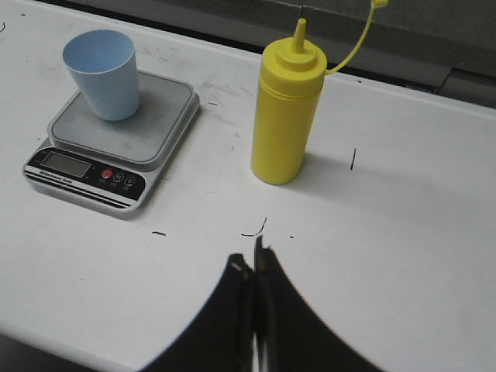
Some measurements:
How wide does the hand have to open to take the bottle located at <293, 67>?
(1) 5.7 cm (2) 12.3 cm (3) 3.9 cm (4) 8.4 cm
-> (1) 5.7 cm
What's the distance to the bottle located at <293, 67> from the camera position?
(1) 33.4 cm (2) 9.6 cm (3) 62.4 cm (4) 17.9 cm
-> (1) 33.4 cm
